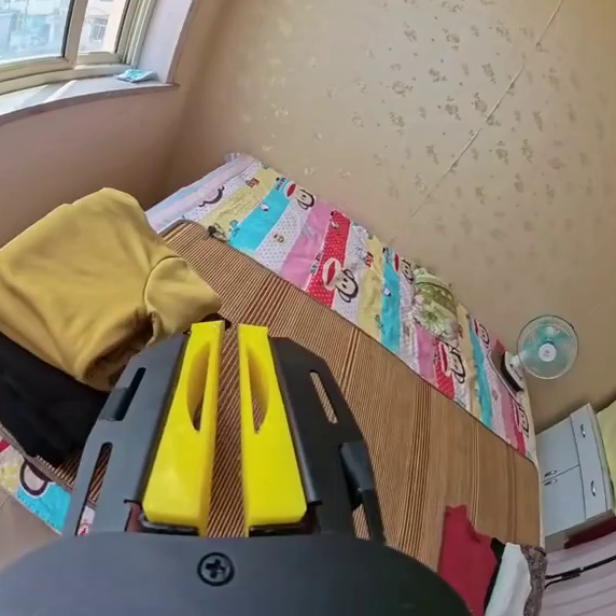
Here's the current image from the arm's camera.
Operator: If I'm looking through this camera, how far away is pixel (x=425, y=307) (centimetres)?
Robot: I'd say 157.6 centimetres.
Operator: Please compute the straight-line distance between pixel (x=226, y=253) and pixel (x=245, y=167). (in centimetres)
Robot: approx 88.9 centimetres
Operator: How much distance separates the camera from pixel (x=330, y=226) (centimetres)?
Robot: Depth: 170.7 centimetres.
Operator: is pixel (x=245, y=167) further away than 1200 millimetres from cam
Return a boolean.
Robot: True
